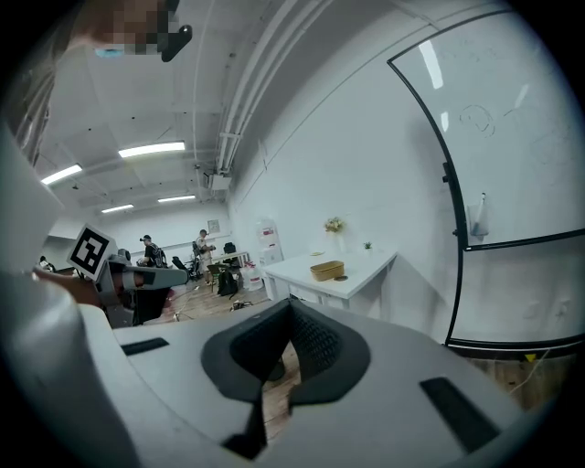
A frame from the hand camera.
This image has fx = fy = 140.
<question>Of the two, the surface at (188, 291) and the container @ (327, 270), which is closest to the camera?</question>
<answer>The container @ (327, 270)</answer>
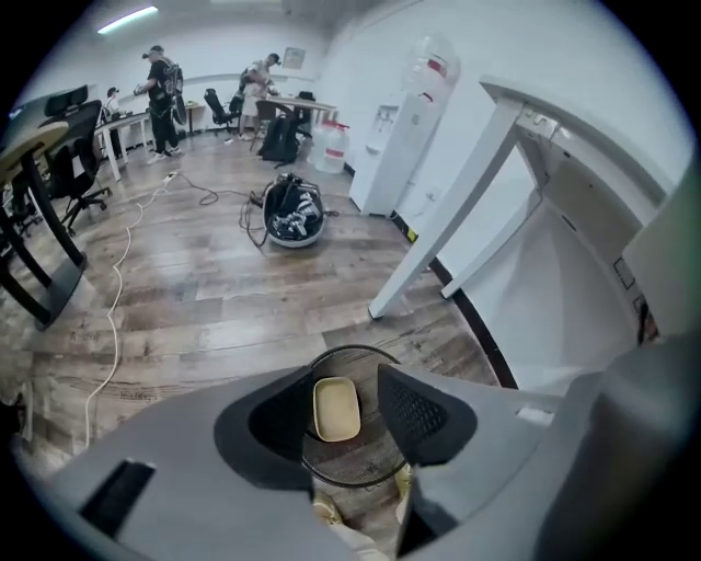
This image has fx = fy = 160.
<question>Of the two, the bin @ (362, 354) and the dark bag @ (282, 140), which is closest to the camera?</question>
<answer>The bin</answer>
